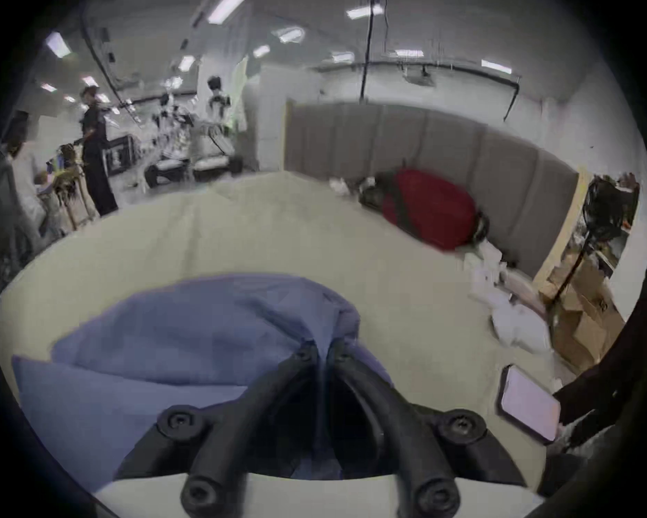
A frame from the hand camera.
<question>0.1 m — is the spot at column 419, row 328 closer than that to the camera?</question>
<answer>no</answer>
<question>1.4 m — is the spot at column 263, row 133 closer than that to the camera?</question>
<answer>no</answer>
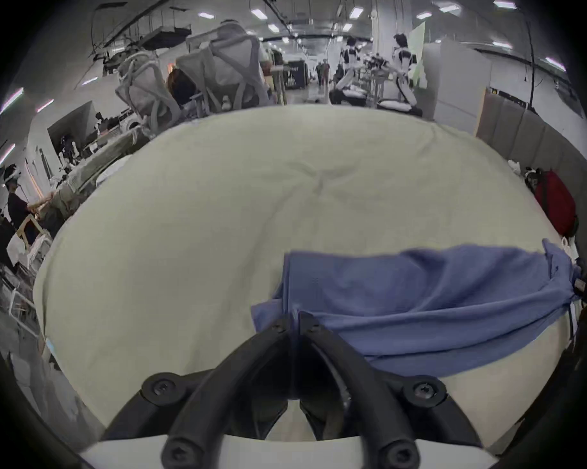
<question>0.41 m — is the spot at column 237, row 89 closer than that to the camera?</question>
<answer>no</answer>
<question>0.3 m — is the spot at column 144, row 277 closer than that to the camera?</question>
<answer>yes</answer>
